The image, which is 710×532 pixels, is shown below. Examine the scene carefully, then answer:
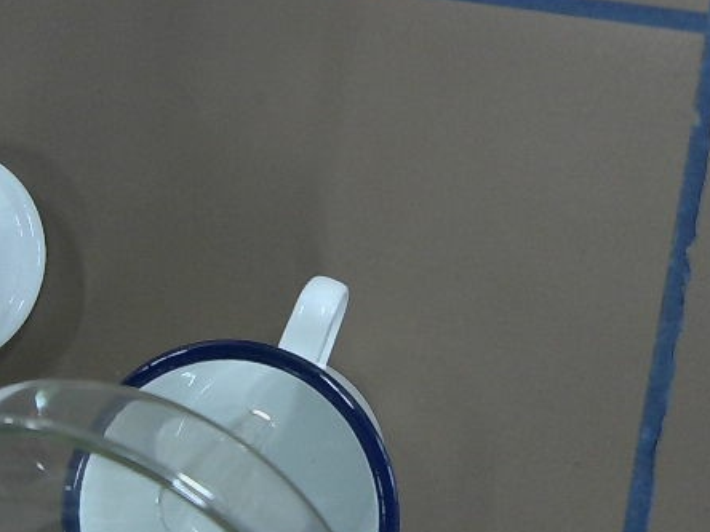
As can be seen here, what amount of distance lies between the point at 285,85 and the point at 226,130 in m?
0.035

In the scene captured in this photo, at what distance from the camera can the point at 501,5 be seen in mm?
347

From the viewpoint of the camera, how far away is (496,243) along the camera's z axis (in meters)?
0.337

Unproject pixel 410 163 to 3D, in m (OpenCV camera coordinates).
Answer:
(0.025, -0.047, 0.343)

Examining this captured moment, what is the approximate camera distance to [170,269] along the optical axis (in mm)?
346

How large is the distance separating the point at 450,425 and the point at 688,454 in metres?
0.099

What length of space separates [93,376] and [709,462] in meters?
0.275

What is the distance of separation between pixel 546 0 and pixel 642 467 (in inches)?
8.30

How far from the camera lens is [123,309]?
1.134ft

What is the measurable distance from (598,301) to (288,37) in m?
0.186

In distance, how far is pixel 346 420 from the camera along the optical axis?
0.237 m

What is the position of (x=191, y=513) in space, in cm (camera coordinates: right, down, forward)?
(-4.9, 7.4, 21.9)

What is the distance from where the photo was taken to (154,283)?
0.345m

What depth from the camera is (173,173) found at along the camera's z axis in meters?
0.350

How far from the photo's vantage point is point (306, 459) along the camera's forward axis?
0.238 m

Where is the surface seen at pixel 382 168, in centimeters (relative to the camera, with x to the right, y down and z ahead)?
(1.3, -4.5, 34.3)

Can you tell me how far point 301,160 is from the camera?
34.6 centimetres

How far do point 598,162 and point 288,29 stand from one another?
0.155 meters
